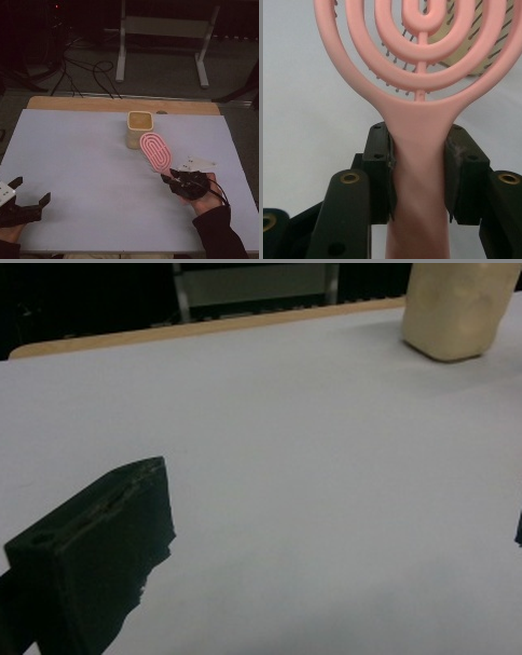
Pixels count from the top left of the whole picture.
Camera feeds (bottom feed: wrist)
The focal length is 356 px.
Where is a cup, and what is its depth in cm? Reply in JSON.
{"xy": [455, 308], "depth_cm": 33.5}
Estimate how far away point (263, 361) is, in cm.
36.3
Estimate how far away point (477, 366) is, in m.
0.375
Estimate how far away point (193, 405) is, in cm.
29.5
